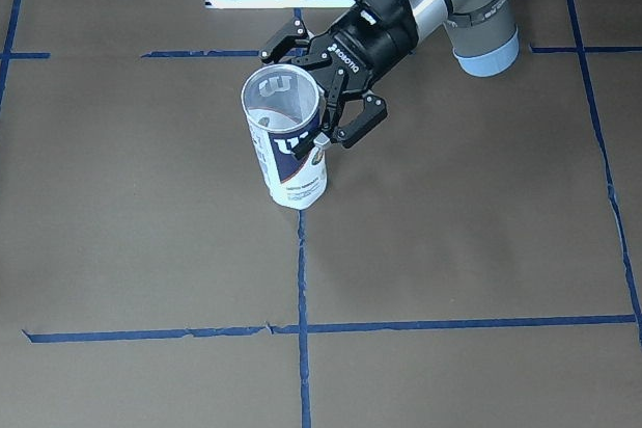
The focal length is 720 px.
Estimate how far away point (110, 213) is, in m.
0.883
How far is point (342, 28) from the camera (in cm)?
71.9
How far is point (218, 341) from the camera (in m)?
0.821
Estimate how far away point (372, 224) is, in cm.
89.2
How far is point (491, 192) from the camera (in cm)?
92.1
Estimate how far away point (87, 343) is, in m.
0.817
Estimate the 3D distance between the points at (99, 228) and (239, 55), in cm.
30.6
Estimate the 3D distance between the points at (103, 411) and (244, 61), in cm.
49.1
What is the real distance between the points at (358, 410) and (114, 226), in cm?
37.1
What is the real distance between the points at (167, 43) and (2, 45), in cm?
21.9
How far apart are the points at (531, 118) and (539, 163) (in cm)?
7.2
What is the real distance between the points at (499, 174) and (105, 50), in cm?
55.8
